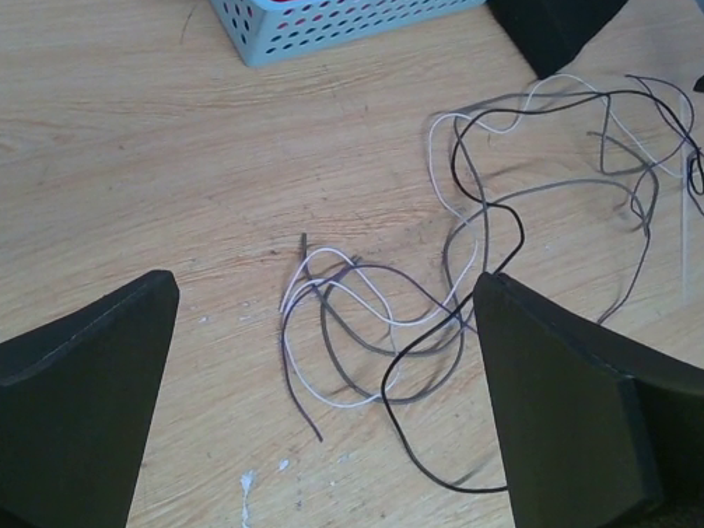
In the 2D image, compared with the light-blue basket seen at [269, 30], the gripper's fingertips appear lower.
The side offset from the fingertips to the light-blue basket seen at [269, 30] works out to 3.0 cm to the left.
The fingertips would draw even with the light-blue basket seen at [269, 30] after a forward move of 26.5 cm.
